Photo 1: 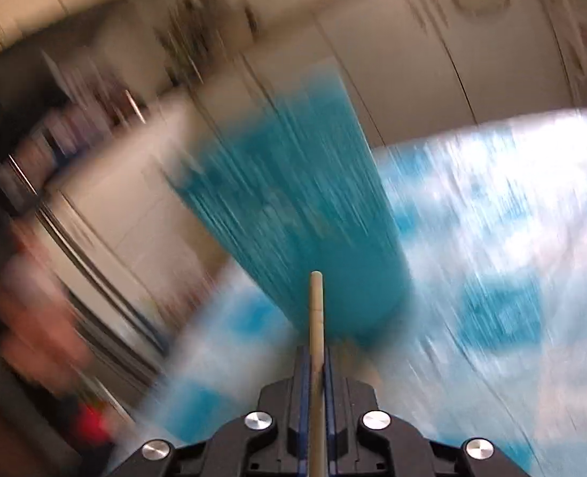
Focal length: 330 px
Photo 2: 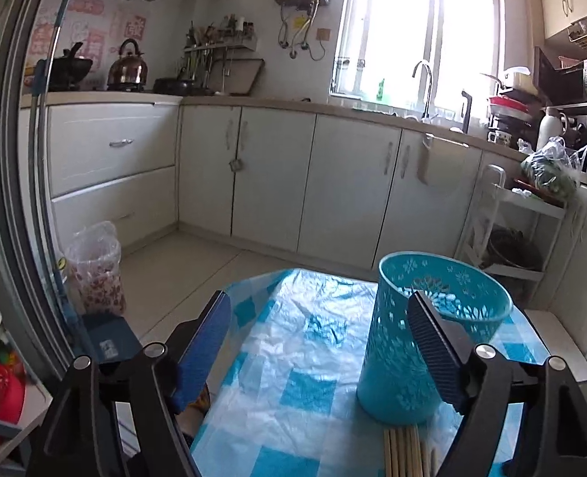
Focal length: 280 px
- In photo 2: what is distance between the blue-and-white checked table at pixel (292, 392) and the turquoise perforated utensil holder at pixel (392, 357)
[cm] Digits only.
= 12.1
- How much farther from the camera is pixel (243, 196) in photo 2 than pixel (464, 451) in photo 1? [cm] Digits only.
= 127.2
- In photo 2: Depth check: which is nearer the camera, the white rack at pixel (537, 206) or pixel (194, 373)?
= pixel (194, 373)
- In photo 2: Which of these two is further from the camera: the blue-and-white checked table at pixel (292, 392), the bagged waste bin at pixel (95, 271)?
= bagged waste bin
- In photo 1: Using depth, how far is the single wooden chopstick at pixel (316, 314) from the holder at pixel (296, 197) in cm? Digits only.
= 6.3
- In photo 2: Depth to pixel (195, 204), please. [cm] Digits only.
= 144.3
